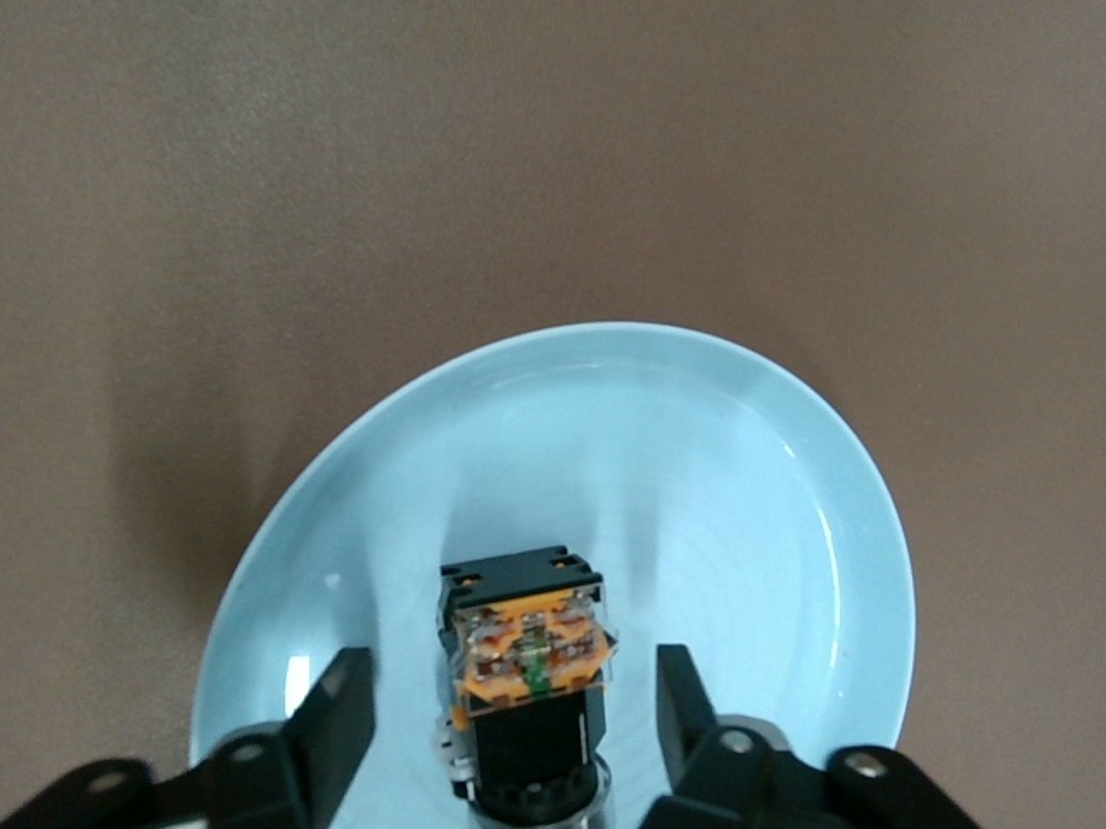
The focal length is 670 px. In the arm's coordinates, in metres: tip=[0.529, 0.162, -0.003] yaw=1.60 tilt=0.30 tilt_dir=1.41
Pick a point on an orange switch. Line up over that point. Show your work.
Orange switch: pixel (527, 648)
Spot straight below the gripper: (516, 674)
Offset right in the picture ≈ -0.003 m
Offset up in the picture ≈ 0.017 m
Picture right, in the arm's axes = (cos(yaw), sin(yaw)) = (cos(1.60), sin(1.60)) = (-0.029, 1.000)
Picture up, in the arm's axes = (-sin(yaw), cos(yaw)) = (-1.000, -0.029)
Move = offset right × picture right + offset up × picture up = -0.003 × (-0.029, 1.000) + 0.017 × (-1.000, -0.029) = (-0.017, -0.003) m
Goal = tip + move = (0.529, 0.162) + (-0.017, -0.003) = (0.512, 0.159) m
Length of the move = √((-0.017)² + (-0.003)²) = 0.017 m
Lined up before the move (within 0.02 m)? 0.017 < 0.02, so yes
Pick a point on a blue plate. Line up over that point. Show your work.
Blue plate: pixel (761, 501)
Spot straight below the gripper: (516, 674)
Offset right in the picture ≈ 0.072 m
Offset up in the picture ≈ 0.035 m
Picture right, in the arm's axes = (cos(yaw), sin(yaw)) = (cos(1.60), sin(1.60)) = (-0.029, 1.000)
Picture up, in the arm's axes = (-sin(yaw), cos(yaw)) = (-1.000, -0.029)
Move = offset right × picture right + offset up × picture up = 0.072 × (-0.029, 1.000) + 0.035 × (-1.000, -0.029) = (-0.037, 0.071) m
Goal = tip + move = (0.529, 0.162) + (-0.037, 0.071) = (0.492, 0.233) m
Length of the move = √((-0.037)² + 0.071²) = 0.080 m
Lined up before the move (within 0.02 m)? 0.080 ≥ 0.02, so no
